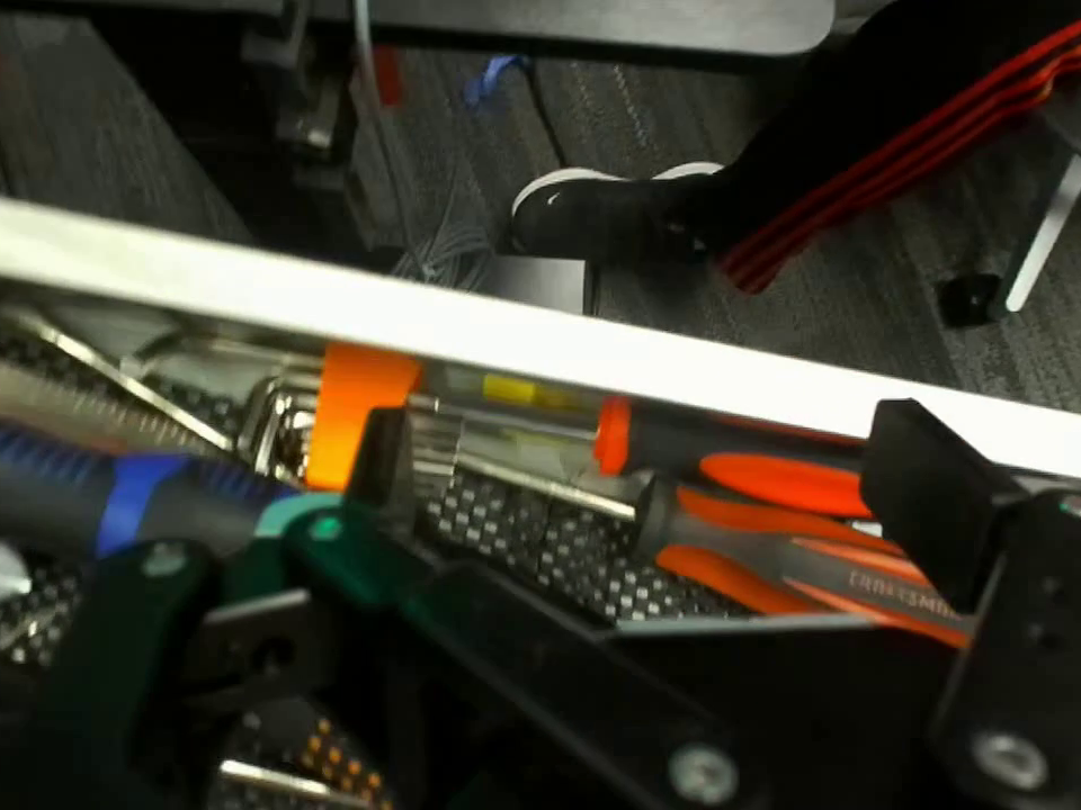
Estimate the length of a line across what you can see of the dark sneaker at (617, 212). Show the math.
True size ≈ 11.2 cm
Opposite edges: (617, 177), (617, 263)
Size in pixels = 263 - 177 = 86 px
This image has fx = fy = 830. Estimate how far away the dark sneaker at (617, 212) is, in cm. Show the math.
Distance = focal length * true size / size in pixels = 830 * 11.2 / 86 = 108.1 cm
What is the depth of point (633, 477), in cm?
29.5
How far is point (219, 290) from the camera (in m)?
0.278
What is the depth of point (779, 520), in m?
0.280
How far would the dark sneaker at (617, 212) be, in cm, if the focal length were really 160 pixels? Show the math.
Distance = focal length * true size / size in pixels = 160 * 11.2 / 86 = 20.8 cm
